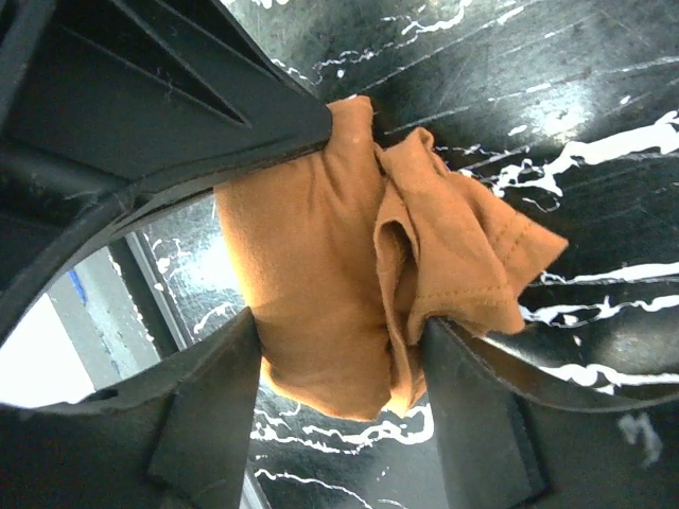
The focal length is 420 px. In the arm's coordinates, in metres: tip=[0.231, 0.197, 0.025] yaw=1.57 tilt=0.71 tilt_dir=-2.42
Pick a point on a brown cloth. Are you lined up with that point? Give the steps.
Brown cloth: at (350, 251)
Going straight down, the gripper lands at: (338, 313)
Error right in the picture ≈ 0.009 m
Error up in the picture ≈ 0.027 m
Picture right, in the arm's axes = (cos(yaw), sin(yaw)) = (cos(1.57), sin(1.57)) = (0.001, 1.000)
Picture up, in the arm's axes = (-sin(yaw), cos(yaw)) = (-1.000, 0.001)
Move = error right * picture right + error up * picture up = 0.009 * (0.001, 1.000) + 0.027 * (-1.000, 0.001) = (-0.027, 0.009) m
Goal = tip + move = (0.231, 0.197) + (-0.027, 0.009) = (0.204, 0.206) m
Distance to move = sqrt((-0.027)^2 + 0.009^2) = 0.028 m
Lined up (within 0.02 m)? 0.028 >= 0.02, so no
